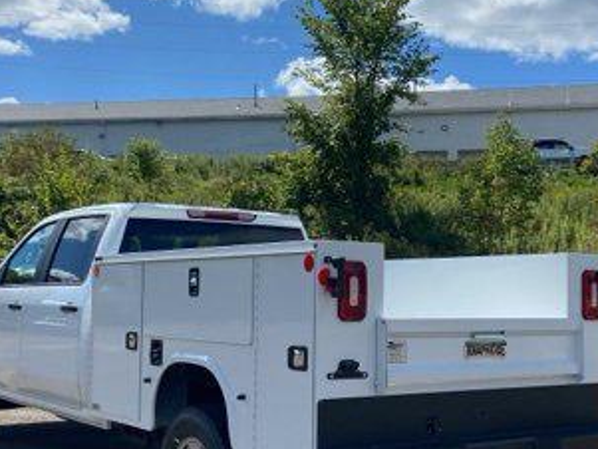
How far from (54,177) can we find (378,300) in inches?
906

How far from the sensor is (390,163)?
27.9 m

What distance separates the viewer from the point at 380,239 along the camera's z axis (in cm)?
2680

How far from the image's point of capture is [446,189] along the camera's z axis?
31103 millimetres

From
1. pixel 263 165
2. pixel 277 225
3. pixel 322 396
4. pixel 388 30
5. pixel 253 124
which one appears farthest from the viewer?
pixel 253 124

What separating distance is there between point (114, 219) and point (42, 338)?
1.12 m

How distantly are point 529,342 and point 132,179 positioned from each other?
29557 mm

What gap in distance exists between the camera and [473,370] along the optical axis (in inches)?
202

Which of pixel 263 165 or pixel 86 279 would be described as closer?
pixel 86 279

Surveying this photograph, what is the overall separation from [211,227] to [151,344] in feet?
5.79

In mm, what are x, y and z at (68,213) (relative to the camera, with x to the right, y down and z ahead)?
(-1820, -84, 7787)

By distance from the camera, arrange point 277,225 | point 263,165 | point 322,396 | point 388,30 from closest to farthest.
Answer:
point 322,396 < point 277,225 < point 388,30 < point 263,165

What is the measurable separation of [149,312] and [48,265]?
201 centimetres

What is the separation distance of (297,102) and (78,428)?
64.1ft

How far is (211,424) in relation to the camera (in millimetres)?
5359

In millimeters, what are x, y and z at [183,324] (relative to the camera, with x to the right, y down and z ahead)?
(-661, 576, 5632)

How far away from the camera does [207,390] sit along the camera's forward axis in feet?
18.7

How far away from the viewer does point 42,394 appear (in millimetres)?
7471

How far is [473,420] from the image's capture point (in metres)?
5.12

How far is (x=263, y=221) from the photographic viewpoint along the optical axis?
25.7 feet

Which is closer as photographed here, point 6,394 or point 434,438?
point 434,438

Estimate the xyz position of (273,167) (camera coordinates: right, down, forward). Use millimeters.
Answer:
(-770, -1674, 29347)

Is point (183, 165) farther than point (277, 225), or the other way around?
point (183, 165)
